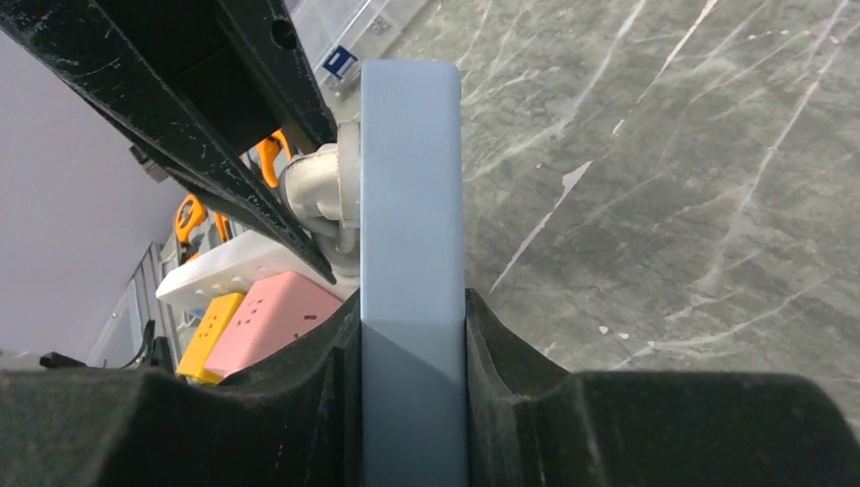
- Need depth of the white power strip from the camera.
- ~0.262 m
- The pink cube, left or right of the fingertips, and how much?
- left 0.077 m
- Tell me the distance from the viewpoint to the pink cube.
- ~0.241 m
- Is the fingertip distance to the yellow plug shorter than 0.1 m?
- no
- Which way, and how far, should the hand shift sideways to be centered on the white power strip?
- left 0.105 m
